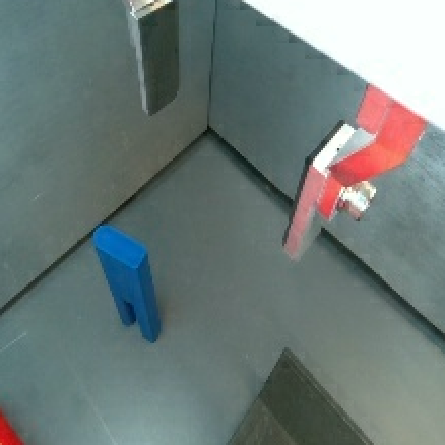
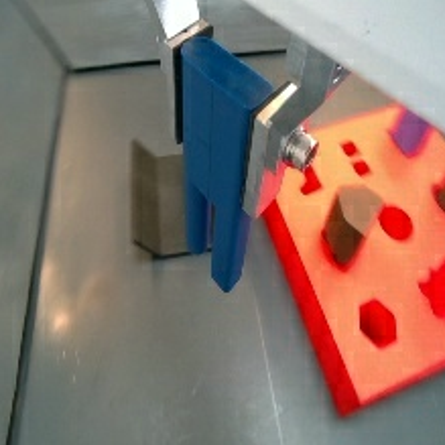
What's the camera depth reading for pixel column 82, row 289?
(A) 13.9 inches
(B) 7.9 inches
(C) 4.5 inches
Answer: A
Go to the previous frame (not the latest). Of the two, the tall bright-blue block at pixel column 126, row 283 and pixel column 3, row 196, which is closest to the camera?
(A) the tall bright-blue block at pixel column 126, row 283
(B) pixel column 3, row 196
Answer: A
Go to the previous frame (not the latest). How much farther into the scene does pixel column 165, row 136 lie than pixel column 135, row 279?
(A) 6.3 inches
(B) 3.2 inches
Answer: A
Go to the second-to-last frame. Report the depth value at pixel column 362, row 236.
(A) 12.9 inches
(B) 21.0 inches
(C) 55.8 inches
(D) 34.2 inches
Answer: A
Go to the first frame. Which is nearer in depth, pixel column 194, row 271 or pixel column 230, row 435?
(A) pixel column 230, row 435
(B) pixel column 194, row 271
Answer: A
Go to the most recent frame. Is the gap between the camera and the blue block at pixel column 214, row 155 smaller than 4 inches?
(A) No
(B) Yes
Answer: A
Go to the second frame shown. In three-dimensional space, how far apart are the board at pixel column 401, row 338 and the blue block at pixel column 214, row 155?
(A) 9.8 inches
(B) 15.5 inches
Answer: A
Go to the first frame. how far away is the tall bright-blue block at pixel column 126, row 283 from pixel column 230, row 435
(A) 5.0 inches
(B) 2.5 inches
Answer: A
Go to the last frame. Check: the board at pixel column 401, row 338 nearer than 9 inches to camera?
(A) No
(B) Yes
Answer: A
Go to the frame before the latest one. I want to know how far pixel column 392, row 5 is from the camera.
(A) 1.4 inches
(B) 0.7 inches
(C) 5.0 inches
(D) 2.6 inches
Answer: D
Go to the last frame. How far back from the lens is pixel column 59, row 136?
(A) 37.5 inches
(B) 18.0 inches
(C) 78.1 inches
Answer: B
